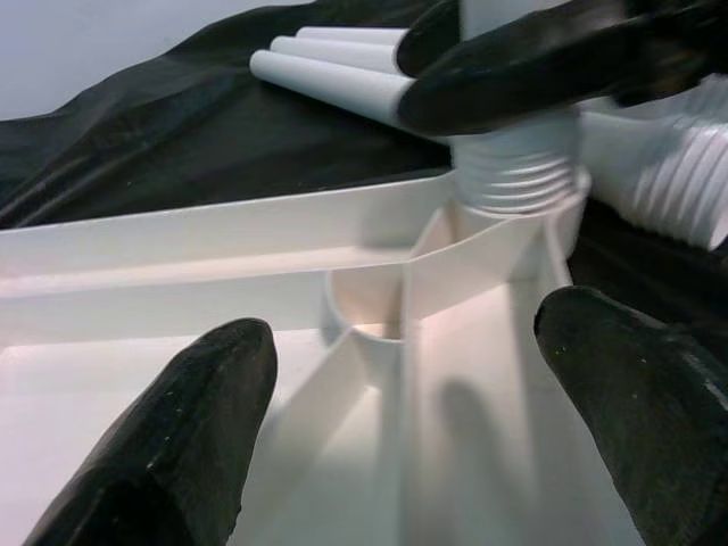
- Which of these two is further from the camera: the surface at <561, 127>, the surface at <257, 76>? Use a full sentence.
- Of the surface at <561, 127> and the surface at <257, 76>, the one with the larger depth is the surface at <257, 76>.
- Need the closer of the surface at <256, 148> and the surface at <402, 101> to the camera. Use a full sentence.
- When the surface at <256, 148> and the surface at <402, 101> are compared by distance to the camera, the closer is the surface at <402, 101>.
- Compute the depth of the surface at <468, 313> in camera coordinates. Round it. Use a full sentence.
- The distance from the camera to the surface at <468, 313> is 0.17 meters.
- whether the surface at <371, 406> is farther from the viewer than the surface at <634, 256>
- No
